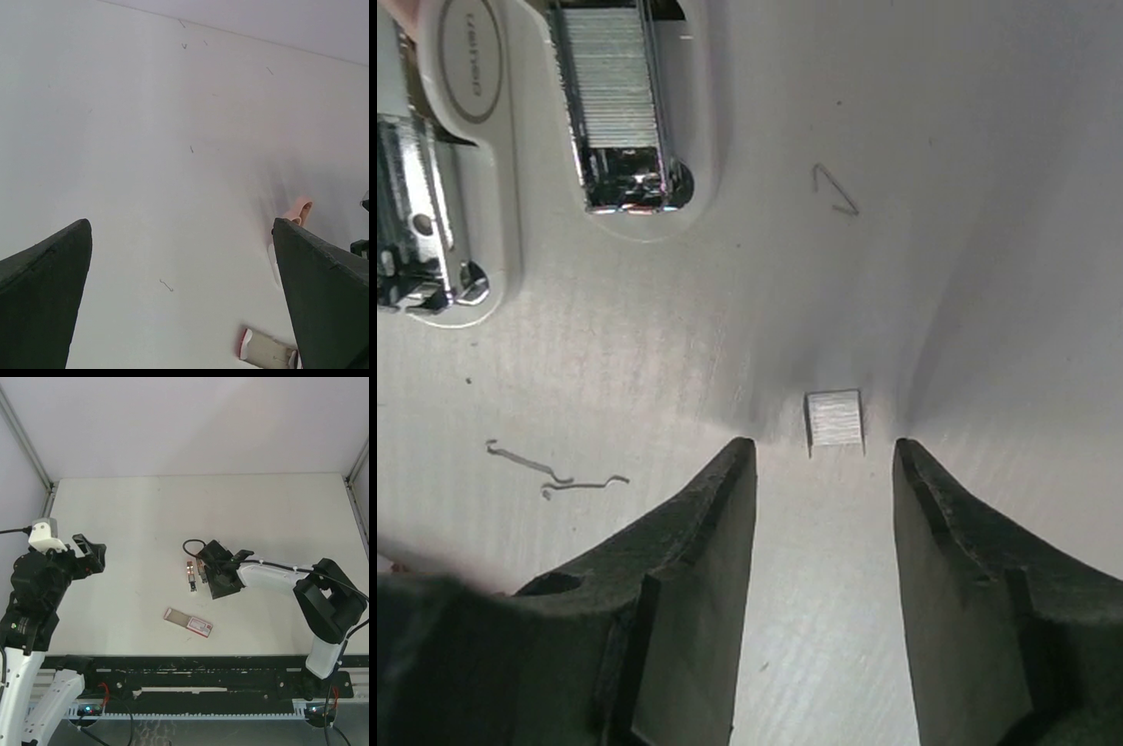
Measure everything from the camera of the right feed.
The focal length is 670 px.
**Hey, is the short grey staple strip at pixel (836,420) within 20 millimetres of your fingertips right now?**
yes

